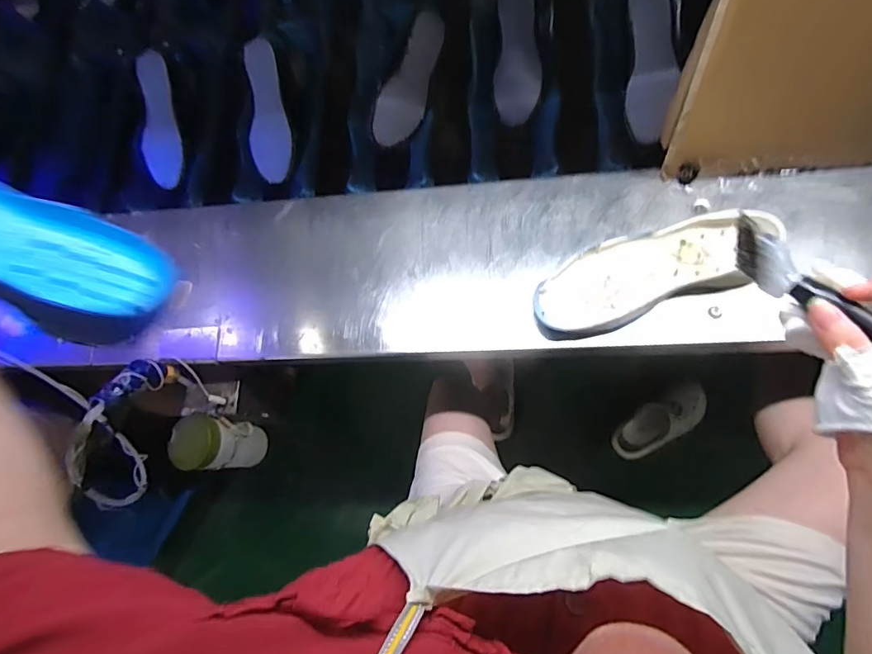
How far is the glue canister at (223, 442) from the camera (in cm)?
71.5
